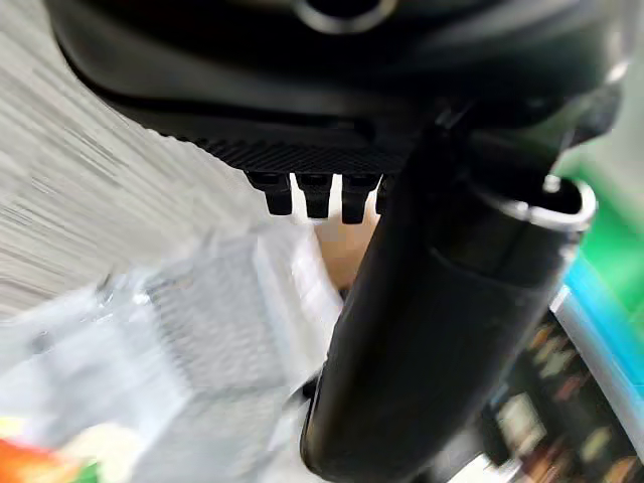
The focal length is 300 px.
1. Checking: how far is the surface at column 268, row 191 from my camera right now?
0.133 meters
2. How far into the scene is the surface at column 482, row 371, counting from the camera?
0.060 meters
3. Under 0.039 meters from the camera, the surface at column 466, row 356? Reply YES or NO.
NO
4. From this vantage point, how far off is the surface at column 555, row 161?
0.050 meters
5. From where this photo was taken, how far away is the surface at column 578, row 74?
0.041 meters
6. Let me know the depth of the surface at column 413, row 342.
0.061 meters
